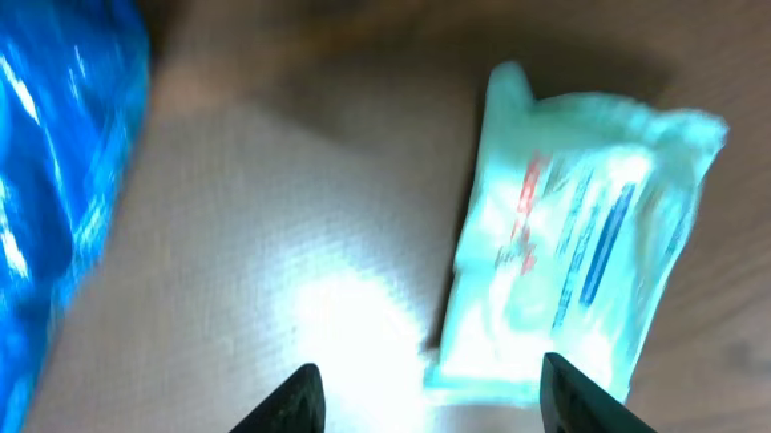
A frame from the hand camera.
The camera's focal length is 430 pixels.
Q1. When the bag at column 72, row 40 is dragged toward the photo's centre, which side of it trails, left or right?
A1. Left

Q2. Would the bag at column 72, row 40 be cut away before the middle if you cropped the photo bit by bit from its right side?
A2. No

